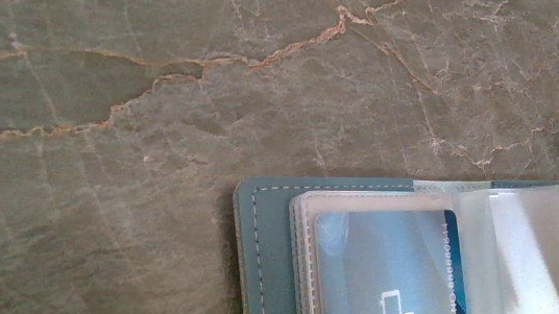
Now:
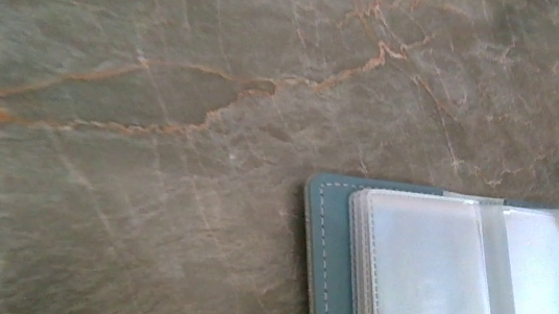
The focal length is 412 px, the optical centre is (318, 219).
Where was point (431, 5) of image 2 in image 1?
out of view
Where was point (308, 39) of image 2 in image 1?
[244, 7]
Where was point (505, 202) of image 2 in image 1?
[492, 185]
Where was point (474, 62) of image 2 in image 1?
[457, 23]
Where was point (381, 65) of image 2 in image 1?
[340, 34]
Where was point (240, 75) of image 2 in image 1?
[155, 57]
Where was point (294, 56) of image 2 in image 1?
[227, 30]
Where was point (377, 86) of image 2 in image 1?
[335, 59]
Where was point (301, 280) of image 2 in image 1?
[242, 298]
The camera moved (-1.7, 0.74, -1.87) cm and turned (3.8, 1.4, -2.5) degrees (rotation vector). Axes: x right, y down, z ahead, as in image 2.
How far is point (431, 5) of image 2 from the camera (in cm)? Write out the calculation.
In image 1: out of view, so can't triangulate
Depth ≈ 17.6 cm
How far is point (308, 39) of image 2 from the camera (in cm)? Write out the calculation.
In image 1: (244, 7)
Lens distortion: small
Without the rotation = (244, 7) rotated by (-3.8, -1.4, 2.5) degrees = (245, 37)
Disparity in x = 245 − 308 = -63 px
Pixels from centre = 245 − 318 = -73 px
Depth = (focal length × move right − pixels from centre × move ahead) ÷ disparity = (412 × (-1.7) − (-73) × (-1.87)) ÷ (-63) = (-700.4 − 136.51) ÷ (-63) = -836.91 ÷ (-63) = 13.3 cm
